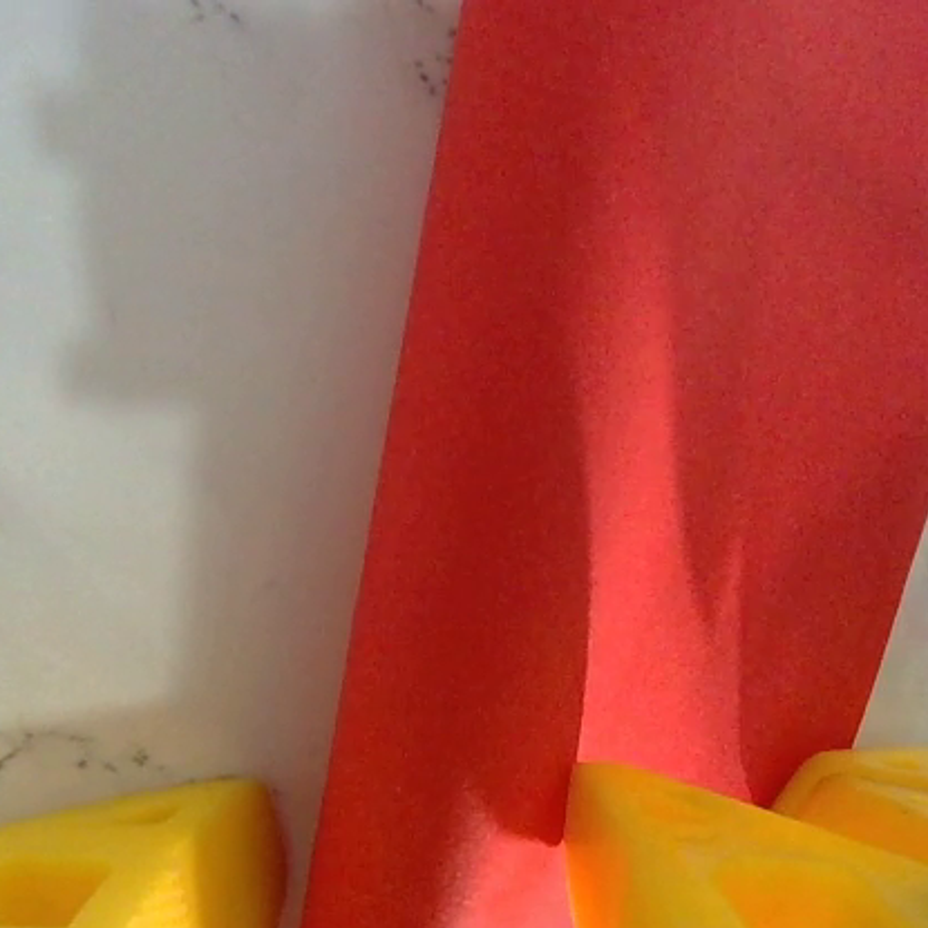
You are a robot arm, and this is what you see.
Moving straight along its axis, the tool tip reaches the level of the paper at (x=692, y=336) after 0.023 meters.
In the wrist camera view, aligning the jaws with the paper at (x=692, y=336) takes a move of 0.030 meters right and 0.045 meters up.
